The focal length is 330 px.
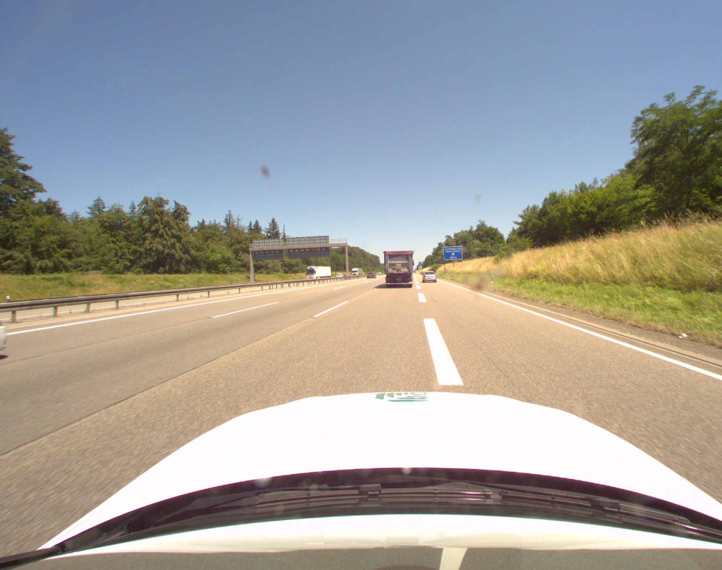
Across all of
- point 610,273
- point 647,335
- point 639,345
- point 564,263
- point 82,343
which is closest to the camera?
point 639,345

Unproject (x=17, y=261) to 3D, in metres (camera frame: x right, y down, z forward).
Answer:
(-51.92, -3.81, 56.98)

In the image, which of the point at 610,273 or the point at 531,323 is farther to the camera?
the point at 610,273

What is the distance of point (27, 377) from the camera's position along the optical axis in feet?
18.8

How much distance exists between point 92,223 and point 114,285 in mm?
33442

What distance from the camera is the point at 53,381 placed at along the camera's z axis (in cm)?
548

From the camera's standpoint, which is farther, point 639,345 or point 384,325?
point 384,325

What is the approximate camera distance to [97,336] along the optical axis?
30.5 feet

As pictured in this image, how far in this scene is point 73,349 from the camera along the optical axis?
782 centimetres

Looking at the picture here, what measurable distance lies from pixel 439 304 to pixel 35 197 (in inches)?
3209

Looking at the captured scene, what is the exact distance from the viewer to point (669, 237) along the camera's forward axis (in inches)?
425

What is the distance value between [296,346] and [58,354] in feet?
15.3

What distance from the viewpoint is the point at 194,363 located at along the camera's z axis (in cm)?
609

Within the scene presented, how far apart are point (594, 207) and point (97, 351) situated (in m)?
46.3

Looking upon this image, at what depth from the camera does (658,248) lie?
33.3 feet

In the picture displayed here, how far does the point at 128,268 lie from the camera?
225 ft

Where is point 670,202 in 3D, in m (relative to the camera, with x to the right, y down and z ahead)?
(23.26, -6.07, 21.84)

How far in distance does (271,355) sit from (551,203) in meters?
59.7

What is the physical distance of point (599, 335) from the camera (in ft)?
22.6

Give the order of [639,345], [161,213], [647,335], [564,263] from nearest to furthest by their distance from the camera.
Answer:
[639,345]
[647,335]
[564,263]
[161,213]

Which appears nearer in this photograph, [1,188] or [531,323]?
[531,323]

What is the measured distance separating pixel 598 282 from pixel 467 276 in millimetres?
30325

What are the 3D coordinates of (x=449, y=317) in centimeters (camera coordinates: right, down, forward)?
(291, 103, 1043)
